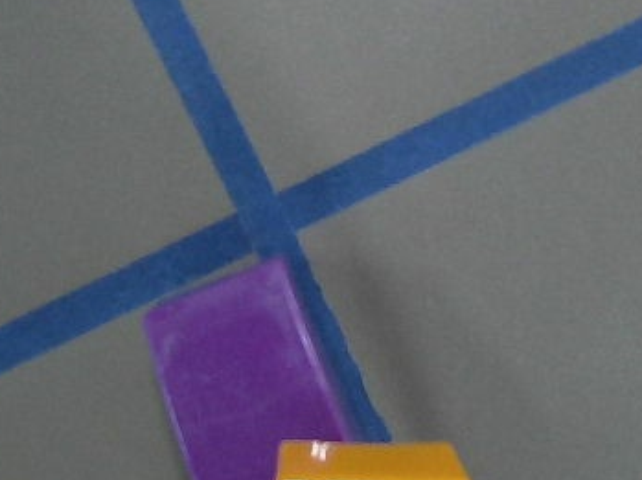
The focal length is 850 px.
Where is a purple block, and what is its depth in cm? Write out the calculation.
Position in the image: (249, 387)
Edge pixels: (192, 474), (346, 423)
Size in the image = √((346 - 192)² + (474 - 423)²) = 162 px
True size ≈ 3.4 cm
Distance from the camera = focal length · true size / size in the image = 850 · 3.4 / 162 = 17.8 cm
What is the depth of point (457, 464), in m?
0.13
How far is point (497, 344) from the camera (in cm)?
19.4
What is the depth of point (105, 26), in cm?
19.7
